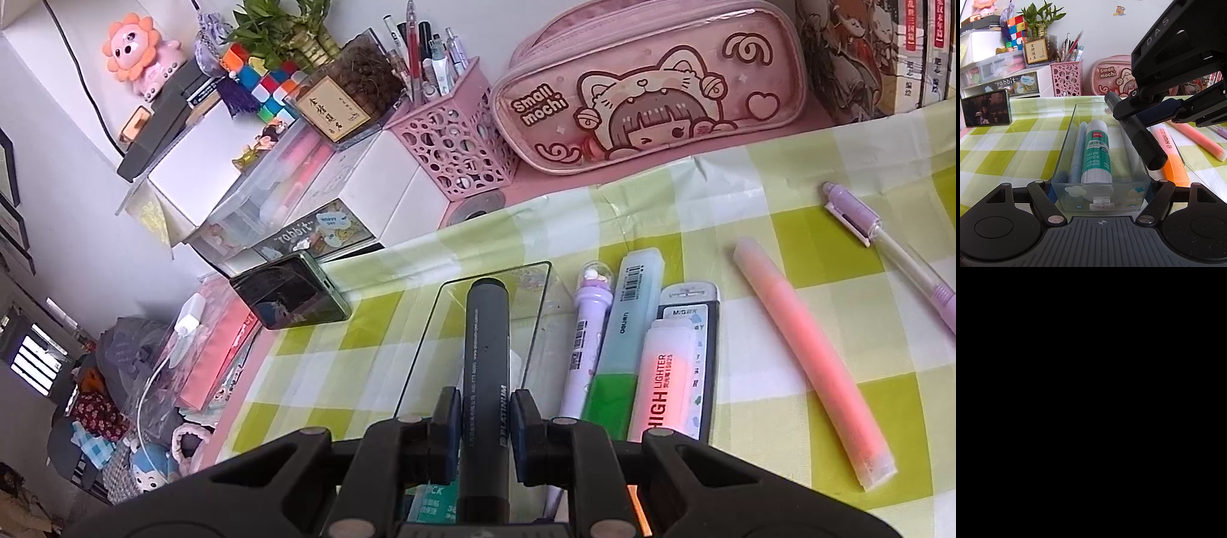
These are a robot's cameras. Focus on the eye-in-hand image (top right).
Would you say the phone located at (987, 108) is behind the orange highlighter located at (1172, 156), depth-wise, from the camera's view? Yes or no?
yes
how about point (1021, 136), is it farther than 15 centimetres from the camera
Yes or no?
yes
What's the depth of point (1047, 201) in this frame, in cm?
around 7.4 centimetres
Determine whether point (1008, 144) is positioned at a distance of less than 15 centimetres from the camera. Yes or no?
no
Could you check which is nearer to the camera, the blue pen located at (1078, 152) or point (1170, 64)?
point (1170, 64)
